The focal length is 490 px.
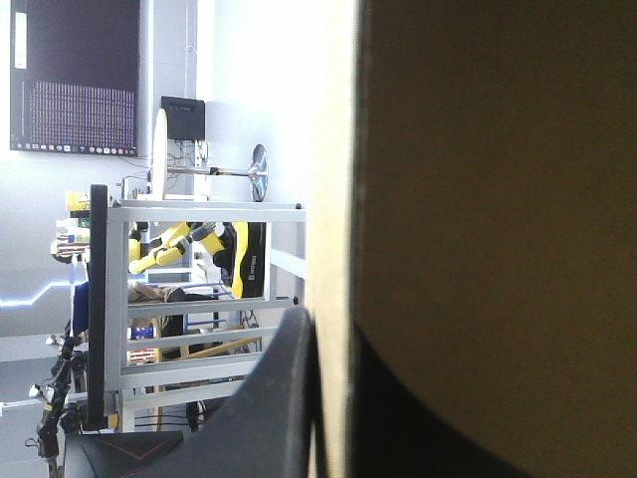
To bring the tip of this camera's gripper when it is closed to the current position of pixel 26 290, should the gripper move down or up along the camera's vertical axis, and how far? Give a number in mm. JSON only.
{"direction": "down", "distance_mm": 596}

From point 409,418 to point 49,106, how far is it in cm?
470.1

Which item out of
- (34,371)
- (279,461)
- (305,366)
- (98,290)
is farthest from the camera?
(34,371)

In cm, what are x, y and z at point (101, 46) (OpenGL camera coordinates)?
(-179.9, 142.1, -419.1)

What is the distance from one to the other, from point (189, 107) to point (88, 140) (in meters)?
0.919

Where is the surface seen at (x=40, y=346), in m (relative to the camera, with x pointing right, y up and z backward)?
(-2.217, -1.066, -4.025)

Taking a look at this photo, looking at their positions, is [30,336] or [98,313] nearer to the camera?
[98,313]

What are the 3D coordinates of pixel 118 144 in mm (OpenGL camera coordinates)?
(-1691, 603, -4284)

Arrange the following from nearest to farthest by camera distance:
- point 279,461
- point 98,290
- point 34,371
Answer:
point 279,461, point 98,290, point 34,371

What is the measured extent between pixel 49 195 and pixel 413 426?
4.649 meters

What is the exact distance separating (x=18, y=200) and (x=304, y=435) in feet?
15.396

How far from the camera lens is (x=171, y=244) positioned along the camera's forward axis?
2.746 m

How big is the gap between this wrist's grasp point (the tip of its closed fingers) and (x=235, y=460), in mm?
60

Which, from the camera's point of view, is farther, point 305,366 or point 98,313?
point 98,313

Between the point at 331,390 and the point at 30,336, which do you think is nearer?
the point at 331,390

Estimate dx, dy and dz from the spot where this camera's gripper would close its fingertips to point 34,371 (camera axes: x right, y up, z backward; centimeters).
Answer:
(-215.6, -118.2, -370.9)

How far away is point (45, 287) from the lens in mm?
4153

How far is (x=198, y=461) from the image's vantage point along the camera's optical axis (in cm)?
6.1

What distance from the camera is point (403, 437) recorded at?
0.067 m

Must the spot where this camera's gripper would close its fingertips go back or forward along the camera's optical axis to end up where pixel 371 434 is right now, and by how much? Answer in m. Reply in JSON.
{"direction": "back", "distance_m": 0.053}

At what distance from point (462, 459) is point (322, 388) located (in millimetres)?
39

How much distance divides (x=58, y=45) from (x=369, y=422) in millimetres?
4774

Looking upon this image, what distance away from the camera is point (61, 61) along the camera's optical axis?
4.117 m

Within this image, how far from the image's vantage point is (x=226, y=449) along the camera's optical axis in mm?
64

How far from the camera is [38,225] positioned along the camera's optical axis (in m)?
4.127

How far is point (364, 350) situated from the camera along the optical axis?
93 mm

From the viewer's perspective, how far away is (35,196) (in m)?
4.118
